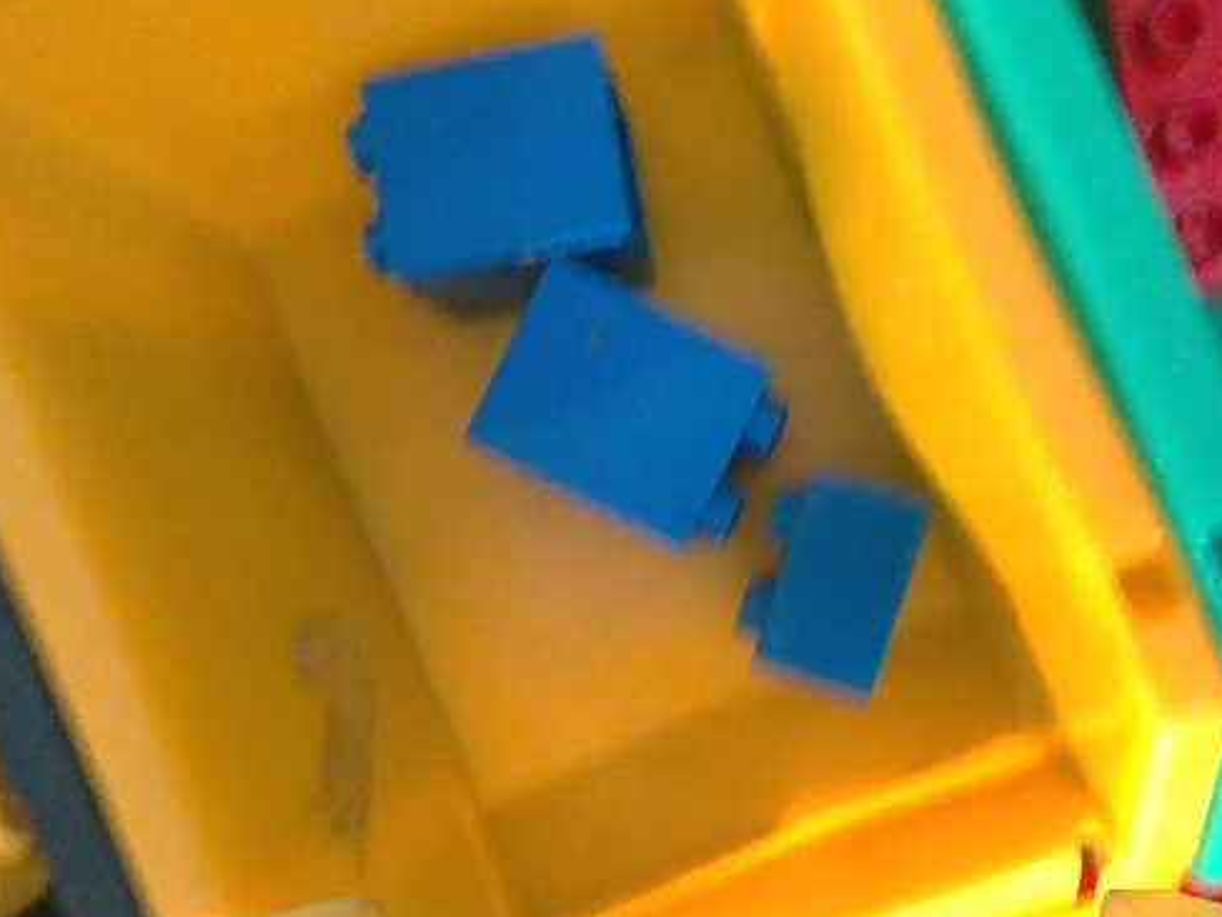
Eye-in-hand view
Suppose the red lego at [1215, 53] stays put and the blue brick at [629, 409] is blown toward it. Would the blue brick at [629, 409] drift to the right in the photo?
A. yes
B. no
A.
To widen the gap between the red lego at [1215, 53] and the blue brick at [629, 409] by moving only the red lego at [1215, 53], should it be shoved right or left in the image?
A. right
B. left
A.
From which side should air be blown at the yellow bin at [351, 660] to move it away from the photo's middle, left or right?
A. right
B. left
A.
